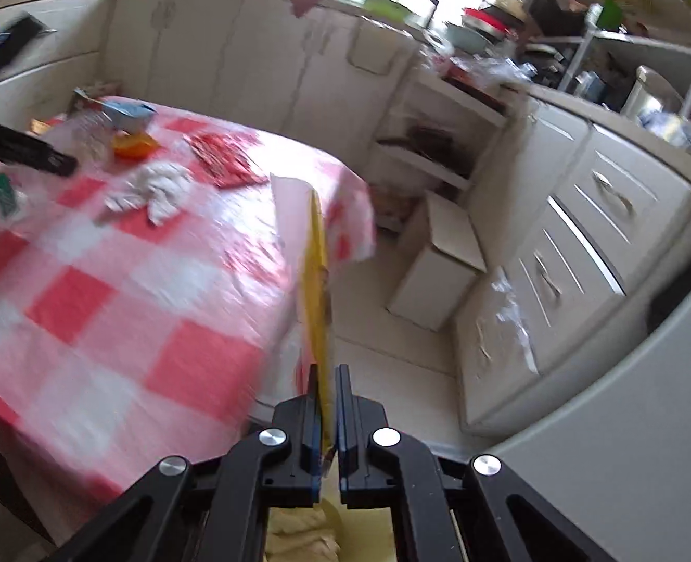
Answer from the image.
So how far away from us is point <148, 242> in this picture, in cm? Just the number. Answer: 23.4
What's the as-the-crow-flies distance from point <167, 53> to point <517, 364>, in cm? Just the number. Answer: 176.5
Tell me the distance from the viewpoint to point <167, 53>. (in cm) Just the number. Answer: 102.7
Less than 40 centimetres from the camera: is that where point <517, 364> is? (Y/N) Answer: N
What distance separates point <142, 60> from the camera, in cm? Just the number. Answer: 103.0
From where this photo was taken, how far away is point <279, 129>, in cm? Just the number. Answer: 128.0
